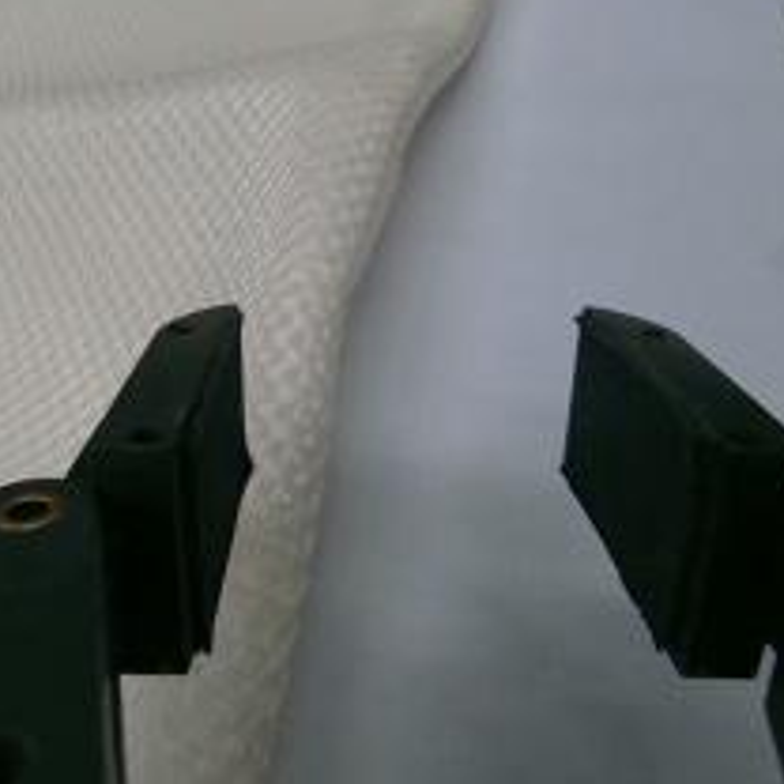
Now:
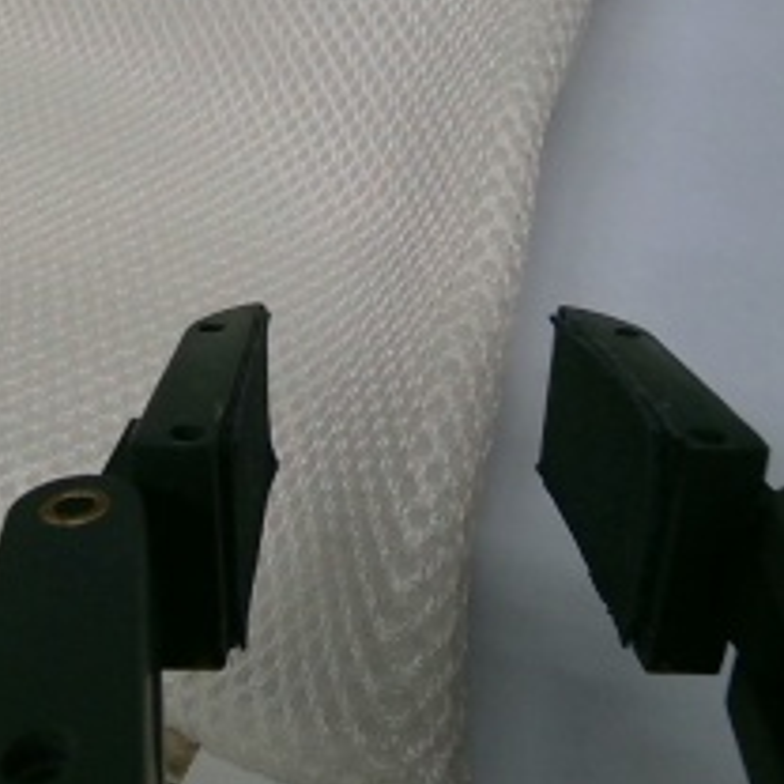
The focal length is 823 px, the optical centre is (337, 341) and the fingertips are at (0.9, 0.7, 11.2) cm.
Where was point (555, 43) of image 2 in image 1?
[350, 208]
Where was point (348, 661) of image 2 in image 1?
out of view
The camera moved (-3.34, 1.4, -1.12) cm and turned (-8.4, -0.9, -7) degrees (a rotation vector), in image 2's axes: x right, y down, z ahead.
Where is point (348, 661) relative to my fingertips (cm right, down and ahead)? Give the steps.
Same point in image 1: out of view, so can't triangulate
Depth by eye ≈ 9.8 cm
Right of the camera = (x - centre x) · depth / focal length = (348 - 337) · 9.8 / 823 = 0.1 cm
Down from the camera = (y - centre y) · depth / focal length = (661 - 341) · 9.8 / 823 = 3.8 cm
Offset = (right, down, depth) - fingertips = (0.1, 3.8, 9.8) - (0.9, 0.7, 11.2) = (-0.8, 3.1, -1.4) cm
Would closing now pinch that exact spot? no
